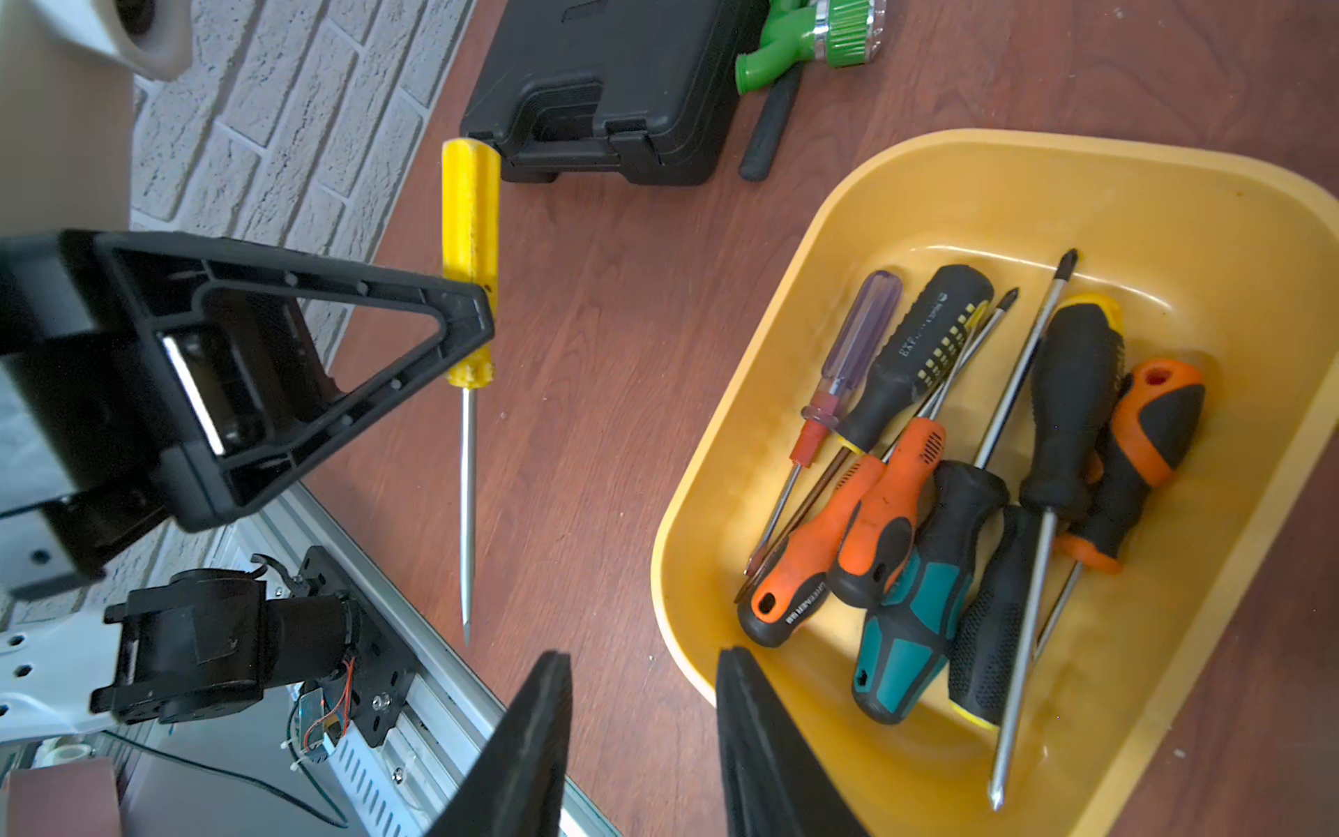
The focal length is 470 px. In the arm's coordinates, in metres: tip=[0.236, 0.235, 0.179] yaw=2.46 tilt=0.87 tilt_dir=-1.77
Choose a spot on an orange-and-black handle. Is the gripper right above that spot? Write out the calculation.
Orange-and-black handle: pixel (1146, 440)
Going straight down, the gripper lands at: (803, 612)
Error right in the picture ≈ 0.130 m
Error up in the picture ≈ 0.062 m
Picture right, in the arm's axes = (cos(yaw), sin(yaw)) = (cos(2.46), sin(2.46)) = (-0.777, 0.630)
Picture up, in the arm's axes = (-sin(yaw), cos(yaw)) = (-0.630, -0.777)
Move = error right · picture right + error up · picture up = 0.130 · (-0.777, 0.630) + 0.062 · (-0.630, -0.777) = (-0.140, 0.034) m
Target = tip + move = (0.236, 0.235) + (-0.140, 0.034) = (0.096, 0.269) m
Length of the move = √((-0.140)² + 0.034²) = 0.144 m
Lined up (within 0.02 m)? 0.144 ≥ 0.02, so no
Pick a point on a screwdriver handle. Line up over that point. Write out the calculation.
Screwdriver handle: pixel (913, 620)
Going straight down, the gripper lands at: (803, 612)
Error right in the picture ≈ 0.045 m
Error up in the picture ≈ 0.000 m
Picture right, in the arm's axes = (cos(yaw), sin(yaw)) = (cos(2.46), sin(2.46)) = (-0.777, 0.630)
Picture up, in the arm's axes = (-sin(yaw), cos(yaw)) = (-0.630, -0.777)
Move = error right · picture right + error up · picture up = 0.045 · (-0.777, 0.630) + 0.000 · (-0.630, -0.777) = (-0.035, 0.028) m
Target = tip + move = (0.236, 0.235) + (-0.035, 0.028) = (0.201, 0.263) m
Length of the move = √((-0.035)² + 0.028²) = 0.045 m
Lined up to begin with (within 0.02 m)? 0.045 ≥ 0.02, so no
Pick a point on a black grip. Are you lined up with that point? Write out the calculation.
Black grip: pixel (909, 367)
Going straight down, the gripper lands at: (803, 612)
Error right in the picture ≈ 0.058 m
Error up in the picture ≈ 0.102 m
Picture right, in the arm's axes = (cos(yaw), sin(yaw)) = (cos(2.46), sin(2.46)) = (-0.777, 0.630)
Picture up, in the arm's axes = (-sin(yaw), cos(yaw)) = (-0.630, -0.777)
Move = error right · picture right + error up · picture up = 0.058 · (-0.777, 0.630) + 0.102 · (-0.630, -0.777) = (-0.109, -0.043) m
Target = tip + move = (0.236, 0.235) + (-0.109, -0.043) = (0.127, 0.192) m
Length of the move = √((-0.109)² + (-0.043)²) = 0.117 m
Lined up (within 0.02 m)? 0.117 ≥ 0.02, so no
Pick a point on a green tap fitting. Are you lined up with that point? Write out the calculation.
Green tap fitting: pixel (834, 30)
Going straight down, the gripper lands at: (803, 612)
Error right in the picture ≈ 0.045 m
Error up in the picture ≈ 0.298 m
Picture right, in the arm's axes = (cos(yaw), sin(yaw)) = (cos(2.46), sin(2.46)) = (-0.777, 0.630)
Picture up, in the arm's axes = (-sin(yaw), cos(yaw)) = (-0.630, -0.777)
Move = error right · picture right + error up · picture up = 0.045 · (-0.777, 0.630) + 0.298 · (-0.630, -0.777) = (-0.223, -0.203) m
Target = tip + move = (0.236, 0.235) + (-0.223, -0.203) = (0.013, 0.032) m
Length of the move = √((-0.223)² + (-0.203)²) = 0.302 m
Lined up (within 0.02 m)? 0.302 ≥ 0.02, so no
